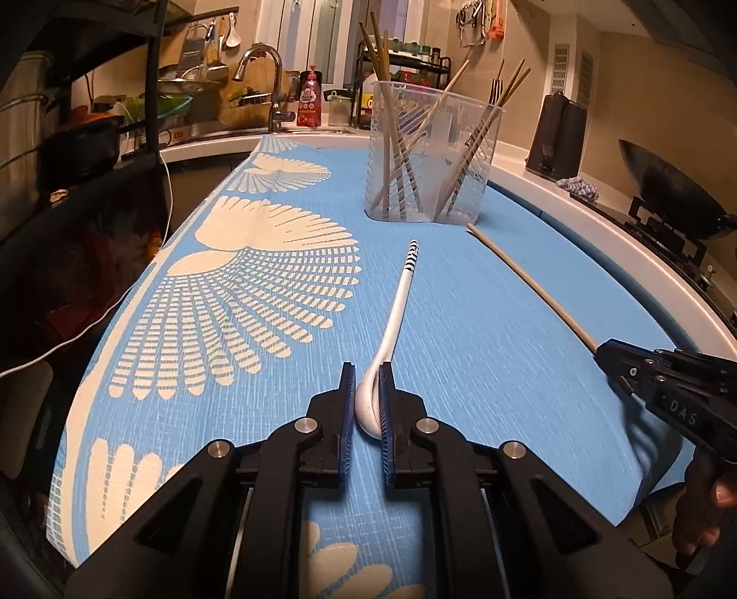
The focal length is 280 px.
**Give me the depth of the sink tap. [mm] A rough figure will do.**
821 mm

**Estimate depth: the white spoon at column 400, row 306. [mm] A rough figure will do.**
179 mm

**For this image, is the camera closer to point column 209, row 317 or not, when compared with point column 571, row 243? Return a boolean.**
true

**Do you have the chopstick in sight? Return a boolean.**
true

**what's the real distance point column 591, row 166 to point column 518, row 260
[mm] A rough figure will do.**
925 mm

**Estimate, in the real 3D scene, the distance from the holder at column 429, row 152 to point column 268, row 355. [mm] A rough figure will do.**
254 mm

